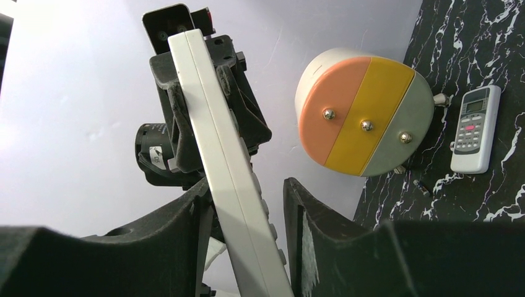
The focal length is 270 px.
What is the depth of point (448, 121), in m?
0.476
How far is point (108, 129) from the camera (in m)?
0.680
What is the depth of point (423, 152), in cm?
51.9
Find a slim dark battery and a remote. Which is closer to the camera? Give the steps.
Slim dark battery: at (422, 188), depth: about 48.5 cm
Remote: at (220, 148), depth: about 11.9 cm
Comparison: 11.9 < 48.5
Answer: remote
